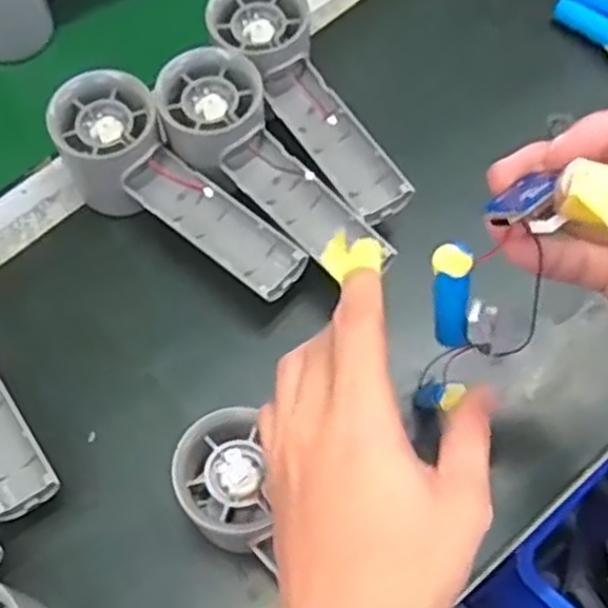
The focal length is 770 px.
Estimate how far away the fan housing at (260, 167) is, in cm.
42.1
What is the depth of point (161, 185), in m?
0.405
